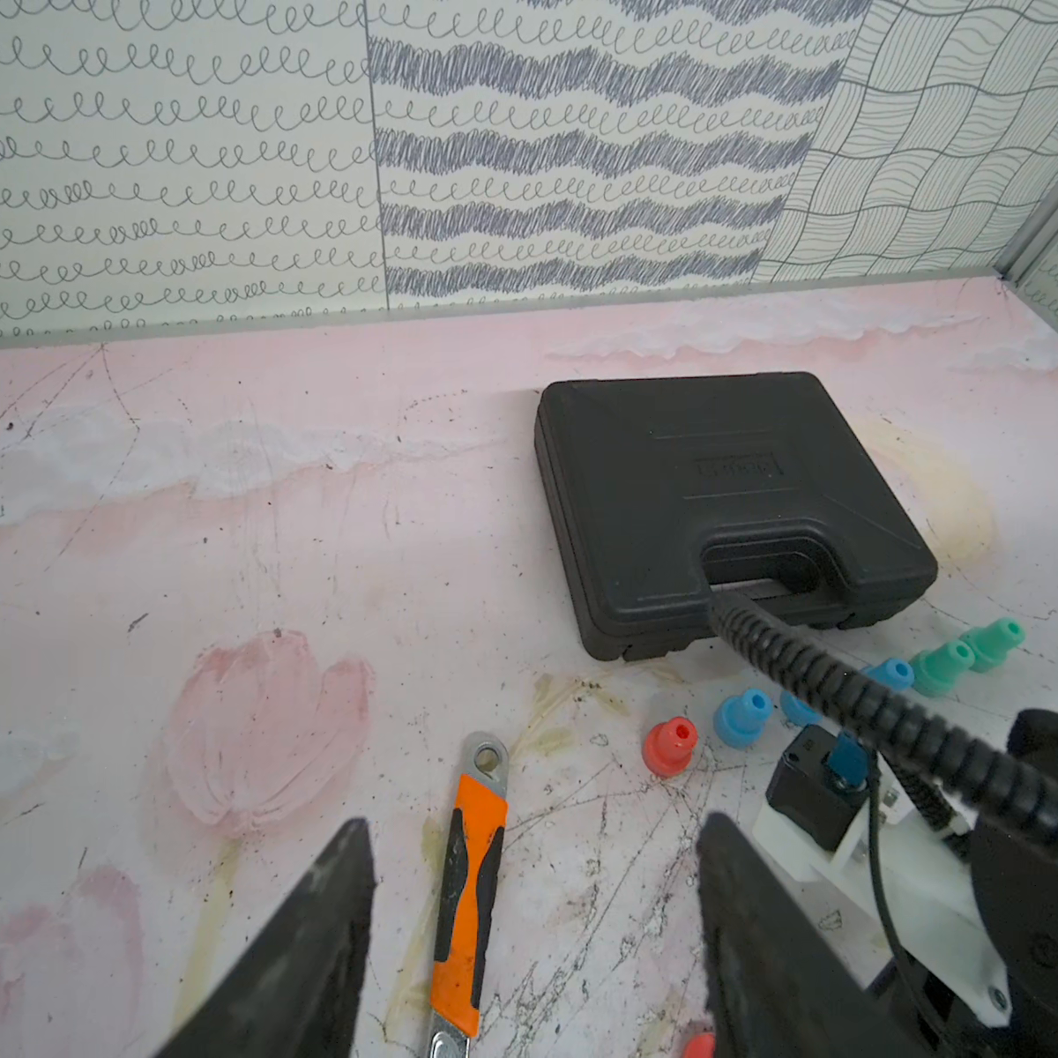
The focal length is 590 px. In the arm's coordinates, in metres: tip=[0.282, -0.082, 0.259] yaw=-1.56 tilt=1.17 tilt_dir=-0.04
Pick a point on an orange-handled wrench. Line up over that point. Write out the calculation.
Orange-handled wrench: at (470, 897)
Where the gripper would land: (481, 975)
Error right in the picture ≈ -0.007 m
Error up in the picture ≈ 0.028 m
Picture right, in the arm's axes = (cos(yaw), sin(yaw)) = (cos(-1.56), sin(-1.56)) = (0.011, -1.000)
Picture up, in the arm's axes = (-sin(yaw), cos(yaw)) = (1.000, 0.011)
Move = error right × picture right + error up × picture up = -0.007 × (0.011, -1.000) + 0.028 × (1.000, 0.011) = (0.028, 0.007) m
New position = tip + move = (0.282, -0.082) + (0.028, 0.007) = (0.310, -0.075) m
Distance to move = √(0.028² + 0.007²) = 0.029 m
Lined up before moving (within 0.02 m)? 0.029 ≥ 0.02, so no
